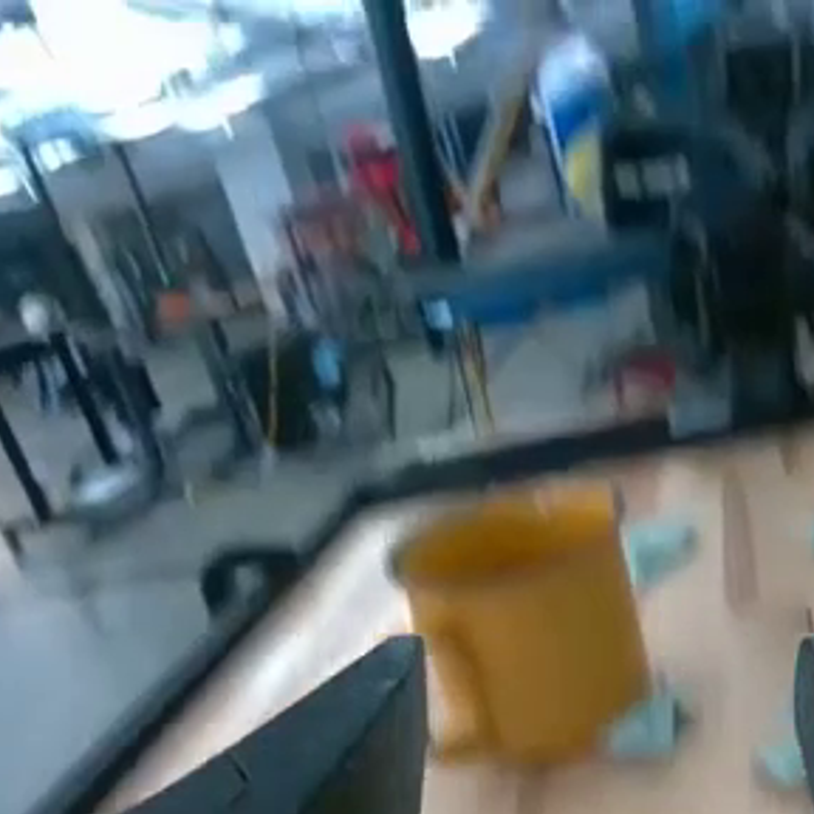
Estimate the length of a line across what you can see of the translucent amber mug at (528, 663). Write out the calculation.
Physical size ≈ 12.4 cm
Edge pixels: (498, 496), (547, 763)
Size in pixels = sqrt((547 - 498)^2 + (763 - 496)^2) = 271 px
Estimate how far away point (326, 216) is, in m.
3.05
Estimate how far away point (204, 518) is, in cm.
291.6
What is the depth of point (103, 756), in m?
0.47
